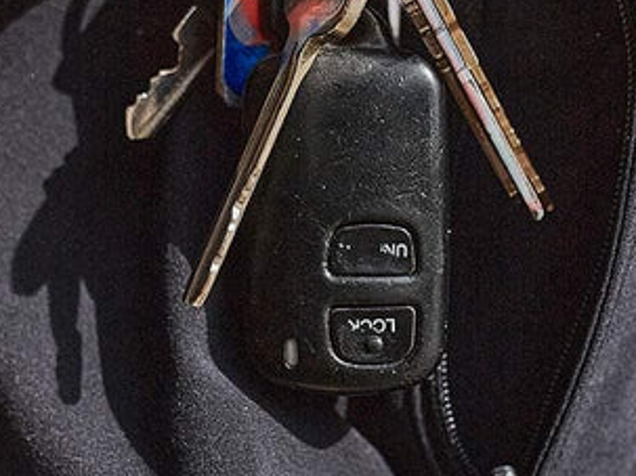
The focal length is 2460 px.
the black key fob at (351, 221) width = 1.4 in
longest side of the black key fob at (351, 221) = 2.6 in
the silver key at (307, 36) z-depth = 16.7 in
